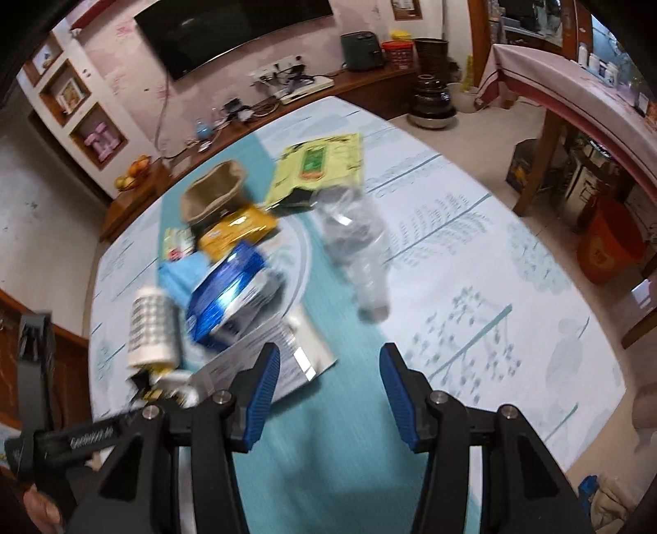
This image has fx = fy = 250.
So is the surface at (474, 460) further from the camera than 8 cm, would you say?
Yes
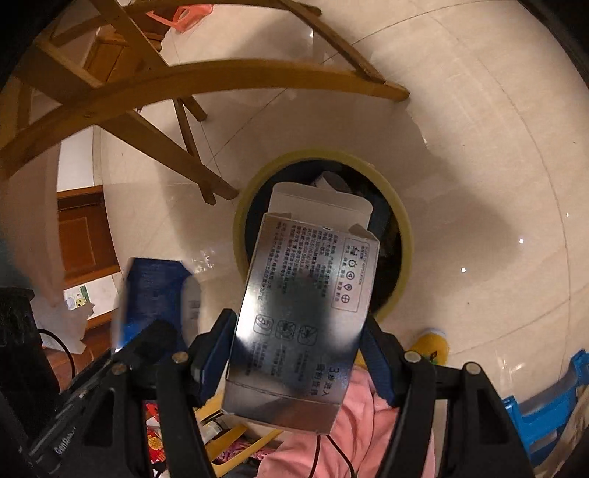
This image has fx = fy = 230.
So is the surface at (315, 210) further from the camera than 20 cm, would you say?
No
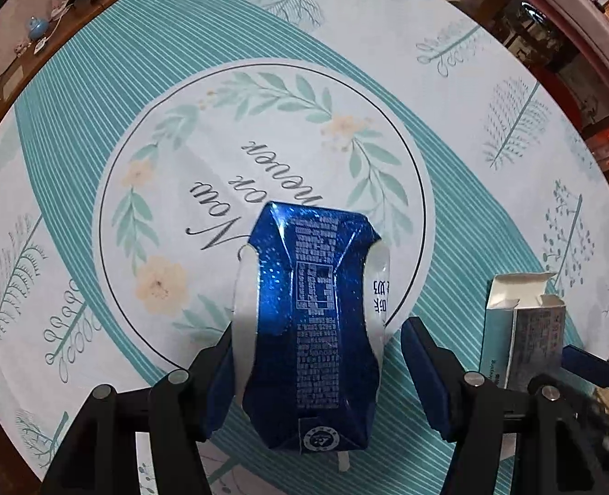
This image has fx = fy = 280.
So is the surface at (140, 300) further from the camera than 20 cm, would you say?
No
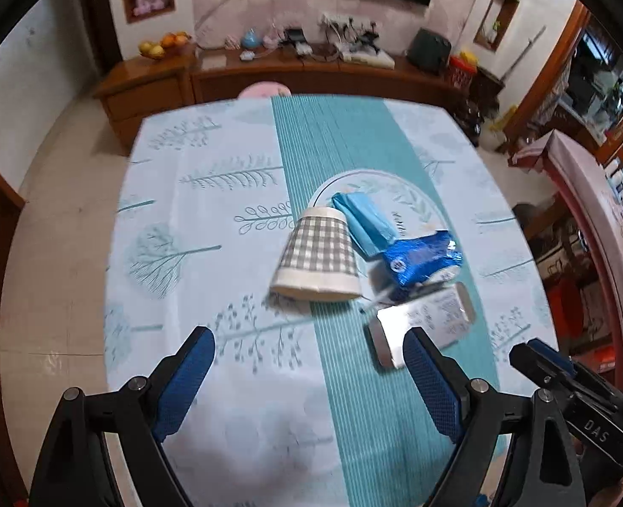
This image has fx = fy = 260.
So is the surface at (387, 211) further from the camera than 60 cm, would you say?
No
